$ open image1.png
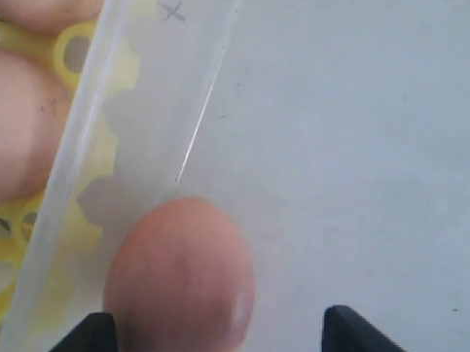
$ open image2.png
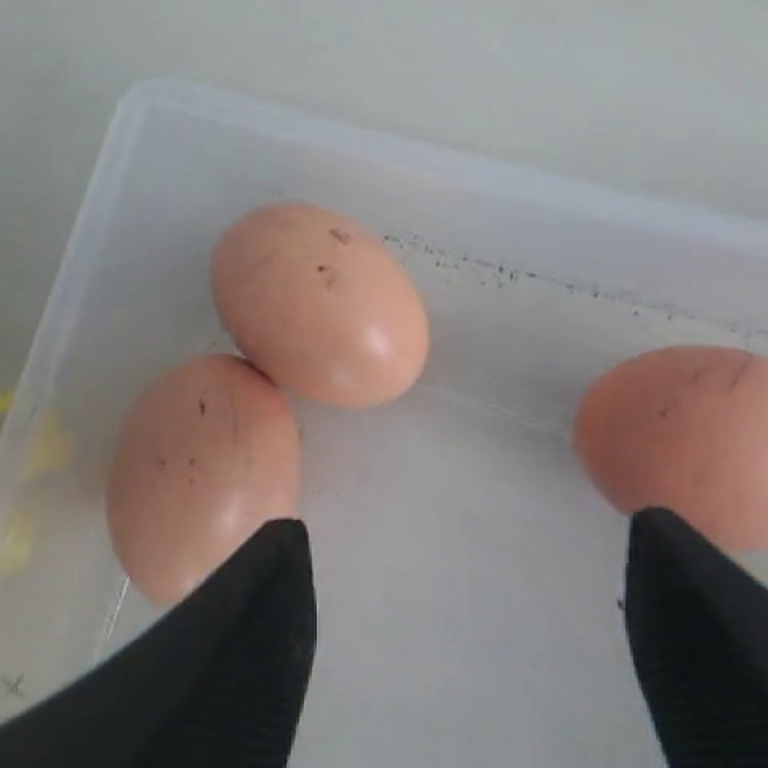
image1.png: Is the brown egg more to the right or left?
left
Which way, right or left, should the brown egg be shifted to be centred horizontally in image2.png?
left
